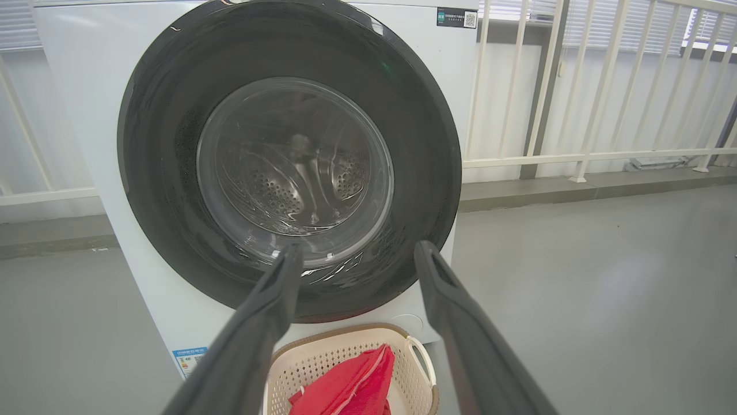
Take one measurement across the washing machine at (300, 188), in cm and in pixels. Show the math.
Real size: about 55.7 cm
Endpoints: (98, 188), (459, 188)
Apparent size = 459 - 98 = 361 px
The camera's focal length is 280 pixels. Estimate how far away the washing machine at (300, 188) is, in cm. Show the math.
Depth = focal length * real size / apparent size = 280 * 55.7 / 361 = 43.2 cm
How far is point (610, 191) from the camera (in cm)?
167.1
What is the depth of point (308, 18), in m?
0.35
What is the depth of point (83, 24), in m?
0.34
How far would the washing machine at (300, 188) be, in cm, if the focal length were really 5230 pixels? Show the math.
Depth = focal length * real size / apparent size = 5230 * 55.7 / 361 = 807.0 cm
